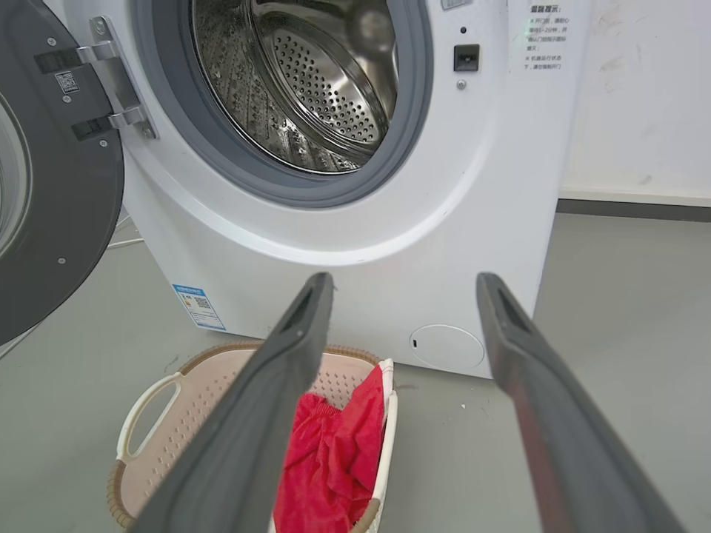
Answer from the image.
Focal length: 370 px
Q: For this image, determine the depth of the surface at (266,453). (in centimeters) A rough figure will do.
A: 7
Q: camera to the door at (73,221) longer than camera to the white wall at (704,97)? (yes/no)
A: no
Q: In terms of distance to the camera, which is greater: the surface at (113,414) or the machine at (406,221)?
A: surface at (113,414)
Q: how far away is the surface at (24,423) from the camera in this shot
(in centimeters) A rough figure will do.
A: 70
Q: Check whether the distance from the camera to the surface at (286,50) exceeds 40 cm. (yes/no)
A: yes
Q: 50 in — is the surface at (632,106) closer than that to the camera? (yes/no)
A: yes
